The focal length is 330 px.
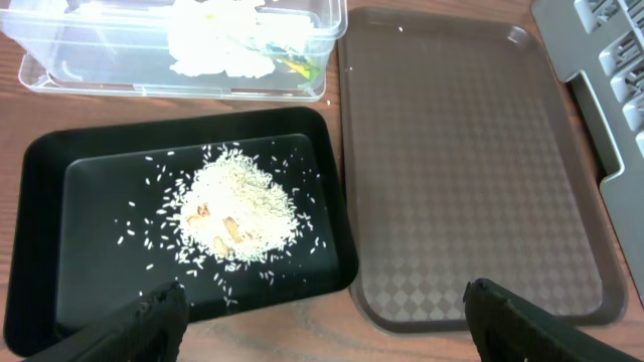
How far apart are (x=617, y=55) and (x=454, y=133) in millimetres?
215

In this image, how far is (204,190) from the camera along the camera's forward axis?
324 mm

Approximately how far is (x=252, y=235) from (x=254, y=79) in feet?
0.561

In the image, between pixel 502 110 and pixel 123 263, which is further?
pixel 502 110

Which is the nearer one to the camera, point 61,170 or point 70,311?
point 70,311

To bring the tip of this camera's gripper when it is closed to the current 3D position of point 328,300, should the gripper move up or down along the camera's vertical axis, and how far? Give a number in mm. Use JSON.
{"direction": "down", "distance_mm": 78}

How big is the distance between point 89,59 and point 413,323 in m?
0.407

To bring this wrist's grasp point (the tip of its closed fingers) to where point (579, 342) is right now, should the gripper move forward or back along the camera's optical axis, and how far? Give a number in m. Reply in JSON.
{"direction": "back", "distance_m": 0.036}

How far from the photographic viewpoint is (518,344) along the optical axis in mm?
72

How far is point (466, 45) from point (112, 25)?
428 millimetres

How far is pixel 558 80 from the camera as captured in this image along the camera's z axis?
459mm

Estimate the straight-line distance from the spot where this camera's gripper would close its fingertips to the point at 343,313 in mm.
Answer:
229

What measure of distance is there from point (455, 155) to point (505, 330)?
1.105 feet

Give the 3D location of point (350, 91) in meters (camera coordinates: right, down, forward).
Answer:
(0.032, -0.111, 0.401)

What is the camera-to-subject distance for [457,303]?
0.323m

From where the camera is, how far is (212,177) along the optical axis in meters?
0.330

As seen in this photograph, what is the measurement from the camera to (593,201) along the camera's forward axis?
1.256 ft

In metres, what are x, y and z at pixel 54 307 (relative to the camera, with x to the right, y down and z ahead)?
(-0.228, 0.106, 0.273)

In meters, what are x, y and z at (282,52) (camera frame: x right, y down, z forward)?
(-0.042, -0.128, 0.325)

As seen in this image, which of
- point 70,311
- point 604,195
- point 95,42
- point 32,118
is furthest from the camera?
point 604,195

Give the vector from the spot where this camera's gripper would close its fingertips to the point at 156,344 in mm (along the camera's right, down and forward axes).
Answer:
(-41, 7, -14)

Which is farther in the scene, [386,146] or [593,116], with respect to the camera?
[593,116]

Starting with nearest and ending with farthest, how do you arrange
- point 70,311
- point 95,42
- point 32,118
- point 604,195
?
point 70,311, point 95,42, point 32,118, point 604,195

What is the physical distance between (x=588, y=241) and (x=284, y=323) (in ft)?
1.147

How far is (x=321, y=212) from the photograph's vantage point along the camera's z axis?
0.337 meters

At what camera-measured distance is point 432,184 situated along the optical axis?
0.368 m

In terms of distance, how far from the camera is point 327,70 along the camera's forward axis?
16.10 inches
